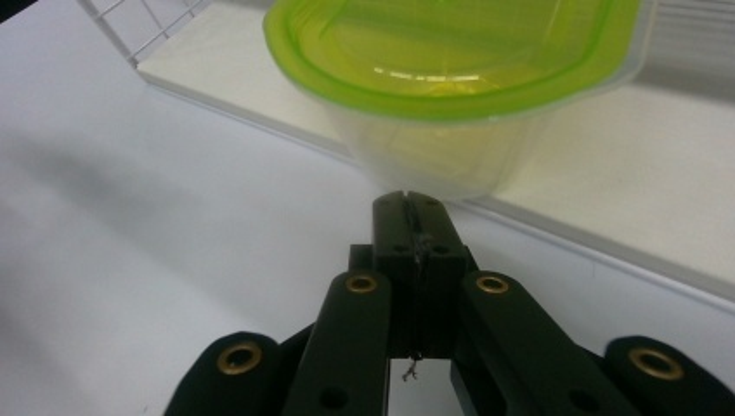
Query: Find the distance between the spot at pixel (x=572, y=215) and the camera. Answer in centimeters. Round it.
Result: about 14 cm
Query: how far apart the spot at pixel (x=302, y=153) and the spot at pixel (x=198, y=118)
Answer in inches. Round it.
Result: about 3 in
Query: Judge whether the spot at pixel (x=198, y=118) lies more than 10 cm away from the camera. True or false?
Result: true
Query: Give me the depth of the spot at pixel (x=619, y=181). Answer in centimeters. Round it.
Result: about 14 cm
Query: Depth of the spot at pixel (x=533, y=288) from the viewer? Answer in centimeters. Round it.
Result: about 14 cm
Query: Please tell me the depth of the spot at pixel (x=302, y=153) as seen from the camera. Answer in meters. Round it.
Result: about 0.19 m
